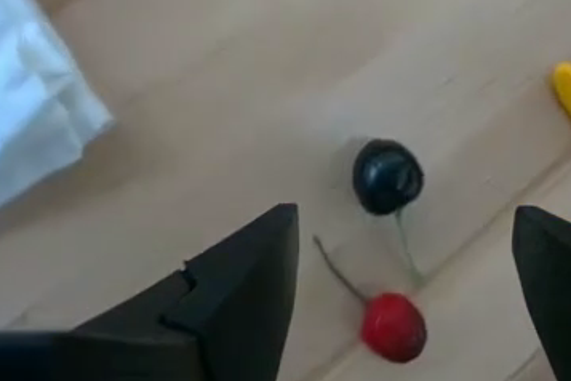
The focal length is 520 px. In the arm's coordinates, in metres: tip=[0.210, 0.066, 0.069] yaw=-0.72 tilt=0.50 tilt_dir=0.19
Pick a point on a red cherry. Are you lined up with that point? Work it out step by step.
Red cherry: pixel (394, 330)
Going straight down, the gripper lands at: (325, 201)
Offset right in the image: about 0.019 m
Offset up in the image: about -0.042 m
Image right, in the arm's axes = (cos(yaw), sin(yaw)) = (cos(-0.72), sin(-0.72)) = (0.752, -0.659)
Image up, in the arm's axes = (-sin(yaw), cos(yaw)) = (0.659, 0.752)
Move = offset right * image right + offset up * image up = 0.019 * (0.752, -0.659) + (-0.042) * (0.659, 0.752) = (-0.013, -0.044) m
Goal = tip + move = (0.210, 0.066) + (-0.013, -0.044) = (0.197, 0.022) m
Length of the move = sqrt((-0.013)^2 + (-0.044)^2) = 0.046 m
Lined up (within 0.02 m)? 0.046 >= 0.02, so no
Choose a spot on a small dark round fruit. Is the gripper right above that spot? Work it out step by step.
Small dark round fruit: pixel (386, 168)
Going straight down, the gripper lands at: (325, 201)
Offset right in the image: about 0.015 m
Offset up in the image: about 0.010 m
Image right, in the arm's axes = (cos(yaw), sin(yaw)) = (cos(-0.72), sin(-0.72)) = (0.752, -0.659)
Image up, in the arm's axes = (-sin(yaw), cos(yaw)) = (0.659, 0.752)
Move = offset right * image right + offset up * image up = 0.015 * (0.752, -0.659) + 0.010 * (0.659, 0.752) = (0.018, -0.002) m
Goal = tip + move = (0.210, 0.066) + (0.018, -0.002) = (0.228, 0.064) m
Length of the move = sqrt(0.018^2 + (-0.002)^2) = 0.018 m
Lined up (within 0.02 m)? 0.018 < 0.02, so yes
